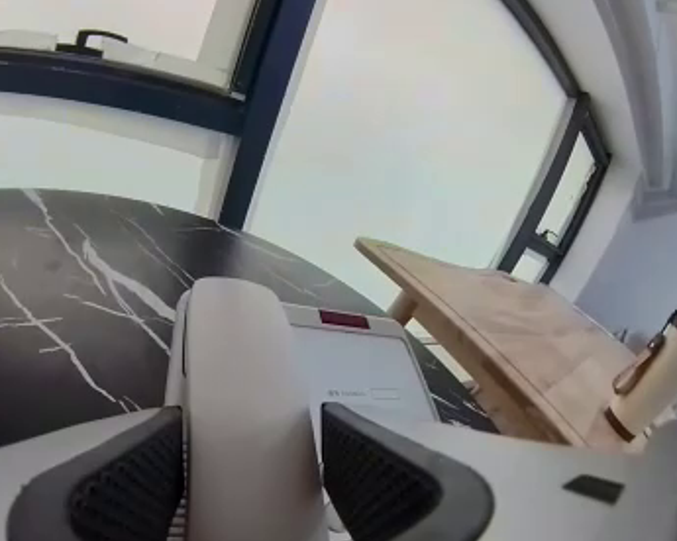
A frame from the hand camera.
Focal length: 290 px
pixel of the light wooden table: 517,328
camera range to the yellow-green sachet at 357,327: not in view
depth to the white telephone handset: 9.0 cm
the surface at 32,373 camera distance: 11.5 cm
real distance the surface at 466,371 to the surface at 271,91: 69.1 cm
